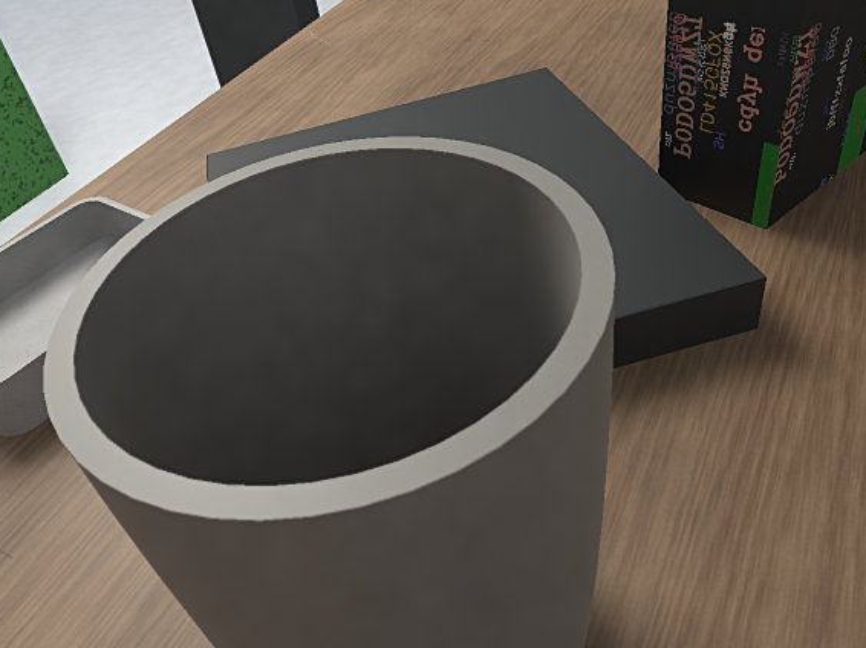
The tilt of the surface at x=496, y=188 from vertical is 0 degrees.
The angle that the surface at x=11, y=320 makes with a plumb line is 90 degrees.
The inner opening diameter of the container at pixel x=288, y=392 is 0.077 m.
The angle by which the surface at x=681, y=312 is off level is 90 degrees.
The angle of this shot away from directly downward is 48 degrees.
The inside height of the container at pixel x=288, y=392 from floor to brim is 0.110 m.
